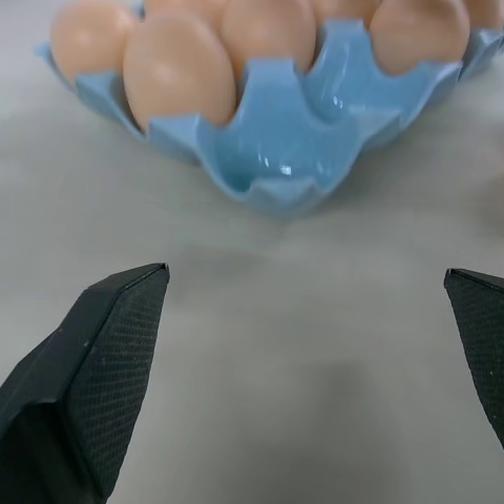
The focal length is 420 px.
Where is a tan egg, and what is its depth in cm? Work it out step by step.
Position in the image: (177, 68)
Edges: (123, 72), (231, 66)
Size in the image = √((231 − 123)² + (72 − 66)²) = 108 px
Real size ≈ 3.9 cm
Distance from the camera = focal length × real size ÷ size in the image = 420 × 3.9 ÷ 108 = 15.2 cm
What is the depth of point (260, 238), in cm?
15.7
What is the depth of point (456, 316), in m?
0.098
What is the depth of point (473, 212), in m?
0.161
